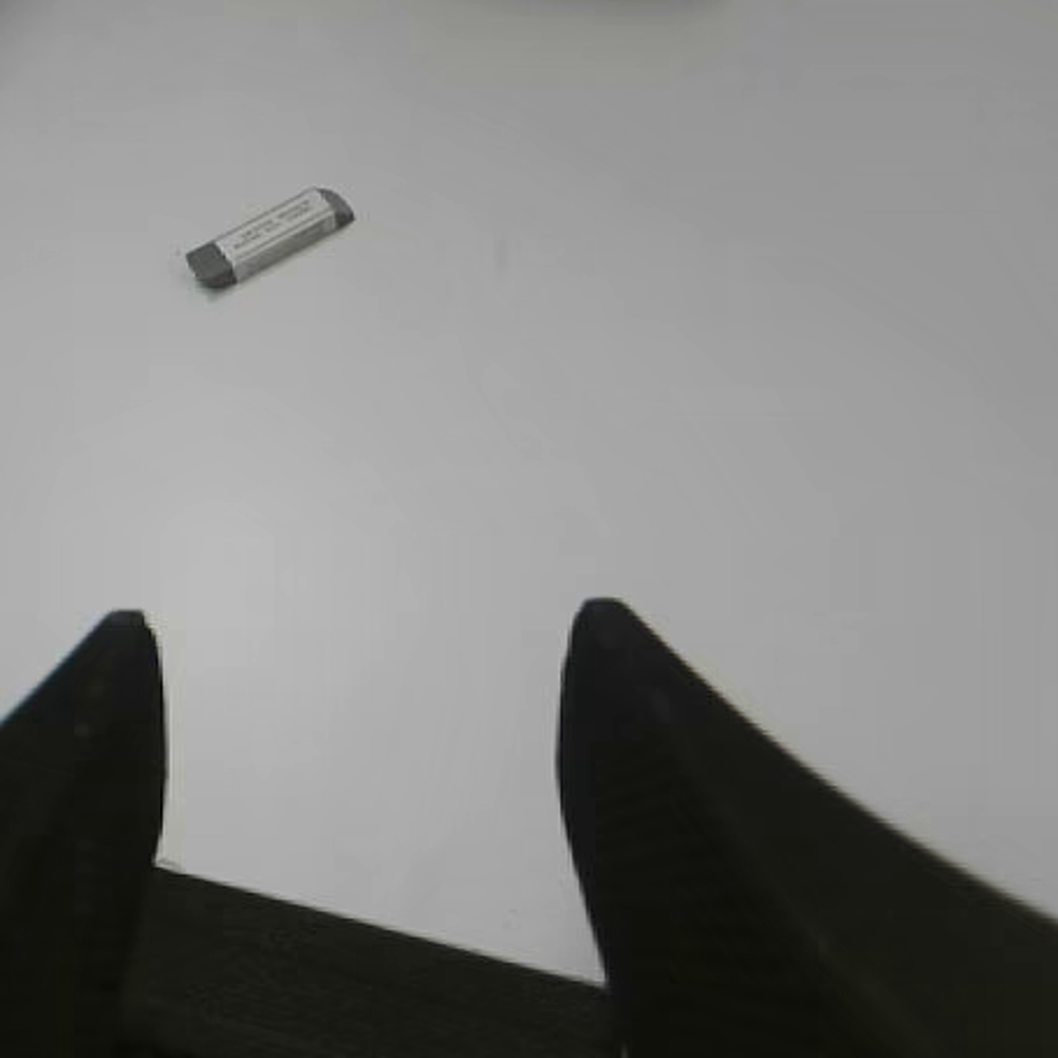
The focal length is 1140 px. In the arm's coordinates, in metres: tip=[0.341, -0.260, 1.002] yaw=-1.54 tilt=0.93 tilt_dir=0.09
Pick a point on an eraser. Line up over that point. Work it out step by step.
Eraser: at (312, 215)
Where the gripper would land: (420, 931)
Offset right in the picture ≈ -0.031 m
Offset up in the picture ≈ 0.242 m
Picture right, in the arm's axes = (cos(yaw), sin(yaw)) = (cos(-1.54), sin(-1.54)) = (0.031, -1.000)
Picture up, in the arm's axes = (-sin(yaw), cos(yaw)) = (1.000, 0.031)
Move = offset right * picture right + offset up * picture up = -0.031 * (0.031, -1.000) + 0.242 * (1.000, 0.031) = (0.241, 0.039) m
Target = tip + move = (0.341, -0.260) + (0.241, 0.039) = (0.582, -0.221) m
Distance to move = sqrt(0.241^2 + 0.039^2) = 0.244 m
Lined up already (within 0.02 m)? 0.244 >= 0.02, so no
